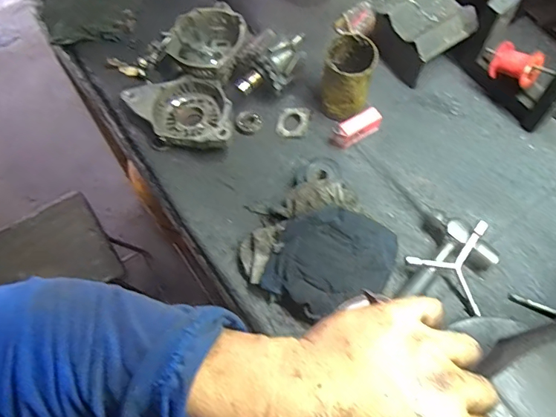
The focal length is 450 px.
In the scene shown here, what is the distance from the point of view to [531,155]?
68.6 cm

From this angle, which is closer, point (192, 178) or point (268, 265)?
point (268, 265)

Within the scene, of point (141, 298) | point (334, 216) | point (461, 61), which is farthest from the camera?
point (461, 61)

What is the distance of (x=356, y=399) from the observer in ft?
0.740

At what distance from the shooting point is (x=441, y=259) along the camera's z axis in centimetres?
60.6

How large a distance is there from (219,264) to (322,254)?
15.1 centimetres

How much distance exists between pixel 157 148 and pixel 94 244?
41.7 centimetres

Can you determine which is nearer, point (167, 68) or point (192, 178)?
point (192, 178)

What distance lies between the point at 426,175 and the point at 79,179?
4.472 feet

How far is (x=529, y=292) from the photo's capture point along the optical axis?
0.603m

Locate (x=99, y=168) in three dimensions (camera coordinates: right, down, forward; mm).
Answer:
(-646, -146, 1674)

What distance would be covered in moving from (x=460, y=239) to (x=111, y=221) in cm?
127.2

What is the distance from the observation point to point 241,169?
2.293 ft

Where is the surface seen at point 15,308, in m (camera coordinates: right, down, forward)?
(-0.165, 0.063, 0.292)

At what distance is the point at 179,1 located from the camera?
847 millimetres

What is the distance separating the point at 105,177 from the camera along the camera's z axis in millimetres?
1659

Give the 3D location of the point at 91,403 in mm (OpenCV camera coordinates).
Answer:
(-107, 112, 262)

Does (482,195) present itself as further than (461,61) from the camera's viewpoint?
No

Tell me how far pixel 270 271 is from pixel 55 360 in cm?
34.2

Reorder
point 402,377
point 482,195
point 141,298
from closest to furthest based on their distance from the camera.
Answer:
point 402,377, point 141,298, point 482,195

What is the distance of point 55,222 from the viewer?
3.372ft

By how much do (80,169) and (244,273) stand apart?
128.4cm

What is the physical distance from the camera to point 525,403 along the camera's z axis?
0.313 meters
